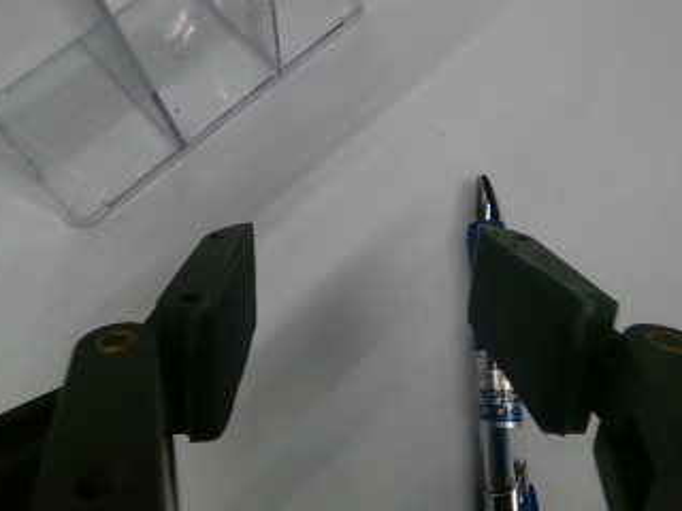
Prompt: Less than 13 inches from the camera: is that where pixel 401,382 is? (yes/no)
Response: Yes.

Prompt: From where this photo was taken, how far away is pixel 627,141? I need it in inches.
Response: 6.4 inches.

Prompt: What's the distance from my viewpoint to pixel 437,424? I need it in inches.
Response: 5.4 inches.

